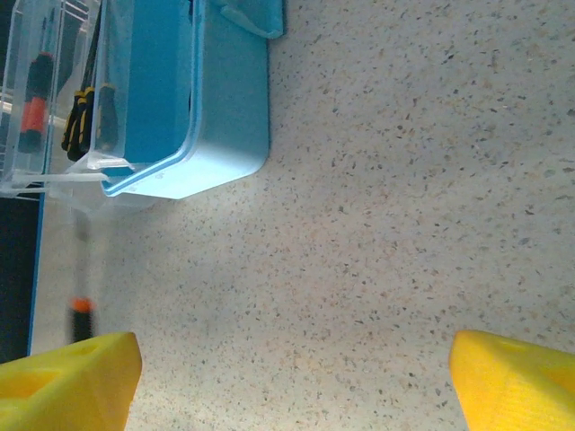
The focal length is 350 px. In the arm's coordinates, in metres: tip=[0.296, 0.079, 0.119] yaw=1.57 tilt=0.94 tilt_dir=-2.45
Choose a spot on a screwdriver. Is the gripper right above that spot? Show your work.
Screwdriver: pixel (40, 71)
Spot straight below the gripper: (440, 322)
Offset right in the picture: about -0.295 m
Offset up in the picture: about 0.217 m
Picture right, in the arm's axes = (cos(yaw), sin(yaw)) = (cos(1.57), sin(1.57)) = (0.001, 1.000)
Picture up, in the arm's axes = (-sin(yaw), cos(yaw)) = (-1.000, 0.001)
Move = offset right * picture right + offset up * picture up = -0.295 * (0.001, 1.000) + 0.217 * (-1.000, 0.001) = (-0.217, -0.295) m
Goal = tip + move = (0.296, 0.079) + (-0.217, -0.295) = (0.079, -0.216) m
Length of the move = sqrt((-0.217)^2 + (-0.295)^2) = 0.366 m
Lined up (within 0.02 m)? 0.366 >= 0.02, so no
